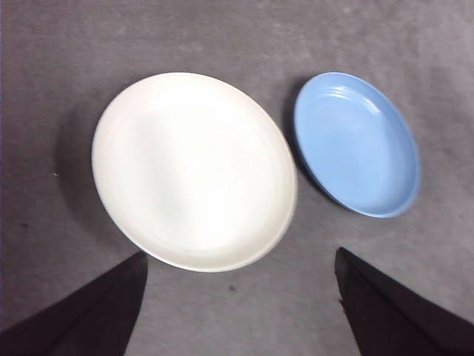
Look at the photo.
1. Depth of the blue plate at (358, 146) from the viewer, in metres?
Approximately 0.462 metres
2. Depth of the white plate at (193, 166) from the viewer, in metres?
Approximately 0.346 metres
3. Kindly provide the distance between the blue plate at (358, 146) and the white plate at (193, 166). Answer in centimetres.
Approximately 24.1 centimetres
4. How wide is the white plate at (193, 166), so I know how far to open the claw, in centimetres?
Approximately 20.4 centimetres
